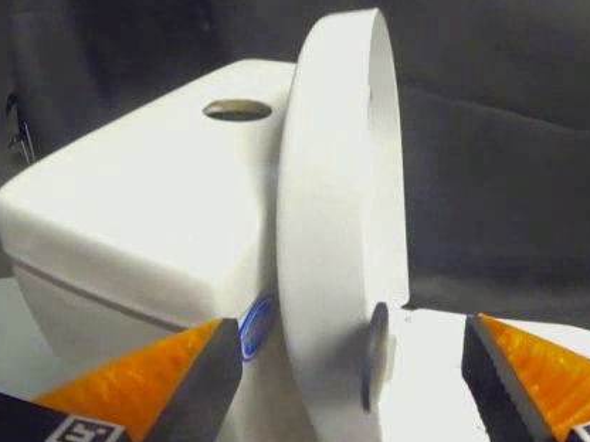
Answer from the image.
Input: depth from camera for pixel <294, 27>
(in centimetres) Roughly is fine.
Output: About 75 cm.
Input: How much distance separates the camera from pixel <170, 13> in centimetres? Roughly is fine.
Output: About 79 cm.
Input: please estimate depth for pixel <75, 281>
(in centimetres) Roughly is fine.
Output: About 19 cm.
